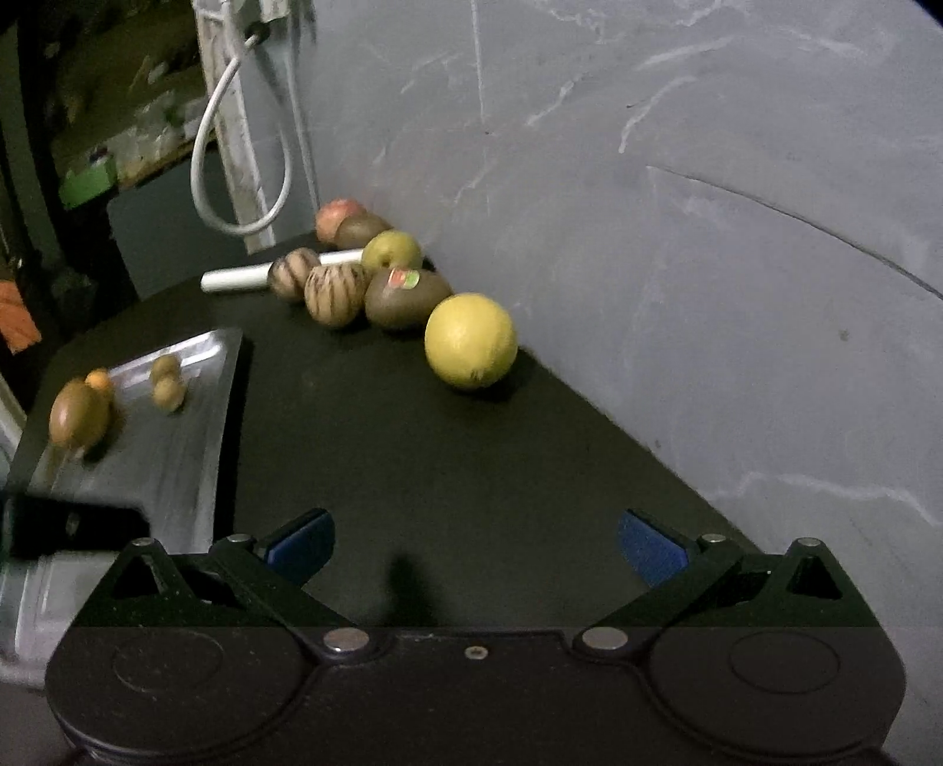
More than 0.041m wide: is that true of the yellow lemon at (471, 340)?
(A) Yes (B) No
(A) Yes
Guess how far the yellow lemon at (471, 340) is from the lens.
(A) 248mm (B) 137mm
(A) 248mm
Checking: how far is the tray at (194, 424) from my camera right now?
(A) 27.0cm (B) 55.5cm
(A) 27.0cm
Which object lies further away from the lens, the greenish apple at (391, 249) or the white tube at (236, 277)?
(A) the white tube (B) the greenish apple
(A) the white tube
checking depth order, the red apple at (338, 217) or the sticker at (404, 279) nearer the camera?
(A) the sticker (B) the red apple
(A) the sticker
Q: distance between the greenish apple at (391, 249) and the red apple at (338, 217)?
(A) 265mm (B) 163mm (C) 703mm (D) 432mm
(B) 163mm
